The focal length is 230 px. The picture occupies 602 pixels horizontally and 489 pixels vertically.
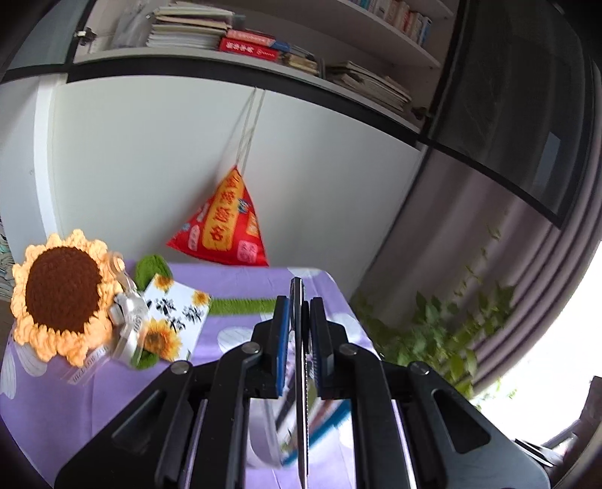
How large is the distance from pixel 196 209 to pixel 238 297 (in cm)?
28.7

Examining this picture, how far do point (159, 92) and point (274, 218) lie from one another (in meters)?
0.43

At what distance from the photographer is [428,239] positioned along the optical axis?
700mm

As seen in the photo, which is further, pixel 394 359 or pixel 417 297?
pixel 417 297

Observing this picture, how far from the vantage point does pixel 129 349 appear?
0.17m

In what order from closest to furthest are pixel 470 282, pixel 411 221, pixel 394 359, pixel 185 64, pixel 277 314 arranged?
pixel 277 314 < pixel 185 64 < pixel 394 359 < pixel 470 282 < pixel 411 221

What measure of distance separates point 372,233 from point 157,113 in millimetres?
722

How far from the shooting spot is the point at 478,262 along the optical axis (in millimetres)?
522

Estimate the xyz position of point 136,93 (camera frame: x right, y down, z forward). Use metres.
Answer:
(-0.336, -0.310, 0.299)

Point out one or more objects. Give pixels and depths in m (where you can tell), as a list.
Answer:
- red triangular bag [225, 229]: 0.416 m
- blurred cup [263, 432]
- ruler [301, 375]
- crochet sunflower [64, 293]
- gift card [172, 319]: 0.238 m

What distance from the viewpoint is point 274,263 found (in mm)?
695

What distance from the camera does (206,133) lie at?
417 millimetres

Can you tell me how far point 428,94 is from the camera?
0.55 meters

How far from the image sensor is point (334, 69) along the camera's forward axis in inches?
22.43

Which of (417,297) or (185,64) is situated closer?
(185,64)

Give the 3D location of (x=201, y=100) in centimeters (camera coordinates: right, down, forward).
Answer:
(-20.6, -29.5, 37.0)

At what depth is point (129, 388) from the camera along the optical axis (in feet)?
0.54

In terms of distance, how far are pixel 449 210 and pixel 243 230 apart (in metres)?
0.62
